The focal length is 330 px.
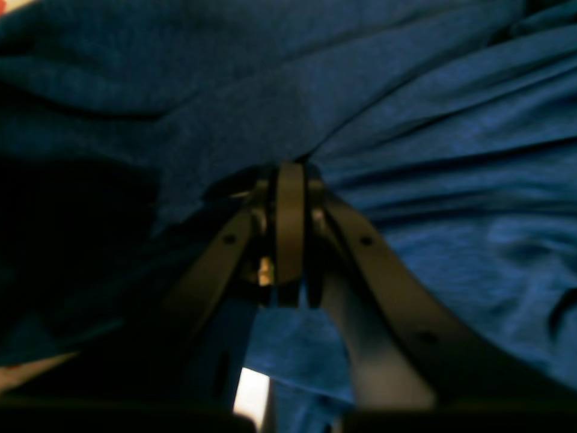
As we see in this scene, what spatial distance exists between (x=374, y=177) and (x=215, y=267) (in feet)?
0.29

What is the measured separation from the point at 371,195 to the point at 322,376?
8.4 centimetres

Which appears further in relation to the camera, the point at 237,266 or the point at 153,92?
the point at 153,92

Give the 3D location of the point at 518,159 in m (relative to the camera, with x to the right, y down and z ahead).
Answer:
(0.111, -0.027, 0.155)

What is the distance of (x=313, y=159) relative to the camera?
0.13 m

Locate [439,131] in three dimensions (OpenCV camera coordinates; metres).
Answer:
(0.065, -0.037, 0.140)

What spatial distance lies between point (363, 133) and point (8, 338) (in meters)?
0.15

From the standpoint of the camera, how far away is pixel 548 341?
0.616 ft

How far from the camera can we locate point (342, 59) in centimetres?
12.4

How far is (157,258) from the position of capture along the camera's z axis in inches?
4.82

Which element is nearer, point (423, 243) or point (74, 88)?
point (74, 88)

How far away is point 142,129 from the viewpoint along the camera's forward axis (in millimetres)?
113

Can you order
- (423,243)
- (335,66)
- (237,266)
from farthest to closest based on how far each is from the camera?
(423,243)
(335,66)
(237,266)

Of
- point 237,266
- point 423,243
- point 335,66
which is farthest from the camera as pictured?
point 423,243

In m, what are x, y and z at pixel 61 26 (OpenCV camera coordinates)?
(-0.069, -0.058, 0.101)

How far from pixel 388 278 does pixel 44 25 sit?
4.82 inches

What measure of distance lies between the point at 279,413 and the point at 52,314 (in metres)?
0.10

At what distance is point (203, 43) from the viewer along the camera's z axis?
111 mm

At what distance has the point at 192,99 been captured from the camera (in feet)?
0.38

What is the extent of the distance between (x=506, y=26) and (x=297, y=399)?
0.19 m

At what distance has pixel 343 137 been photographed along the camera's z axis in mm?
130

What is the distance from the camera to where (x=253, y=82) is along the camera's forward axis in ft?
0.38

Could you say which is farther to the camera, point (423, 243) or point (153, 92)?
point (423, 243)
